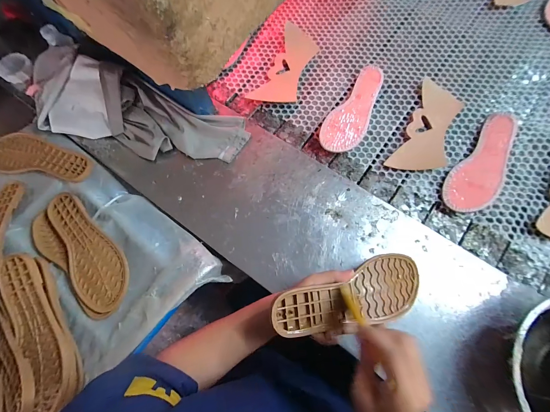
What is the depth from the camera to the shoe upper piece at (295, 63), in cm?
56.9
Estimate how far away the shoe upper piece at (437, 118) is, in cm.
50.4
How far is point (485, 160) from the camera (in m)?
0.470
